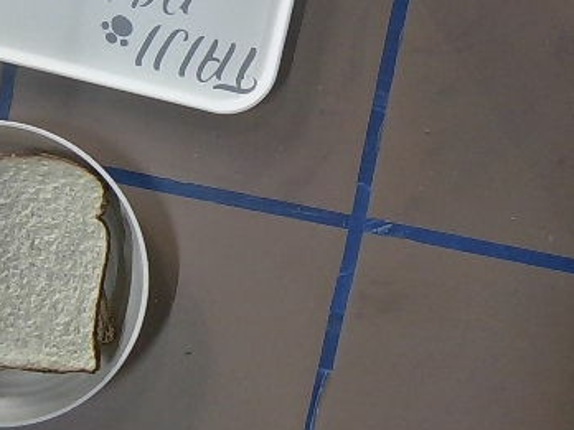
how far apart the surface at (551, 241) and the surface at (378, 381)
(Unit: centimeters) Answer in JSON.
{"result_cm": 15.0}
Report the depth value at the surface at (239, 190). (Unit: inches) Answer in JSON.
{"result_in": 20.1}
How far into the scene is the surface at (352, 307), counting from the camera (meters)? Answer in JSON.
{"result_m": 0.516}
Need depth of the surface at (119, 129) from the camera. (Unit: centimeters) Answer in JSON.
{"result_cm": 50.7}
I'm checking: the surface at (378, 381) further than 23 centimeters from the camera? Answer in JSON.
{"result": true}
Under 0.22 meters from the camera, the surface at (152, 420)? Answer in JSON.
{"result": false}
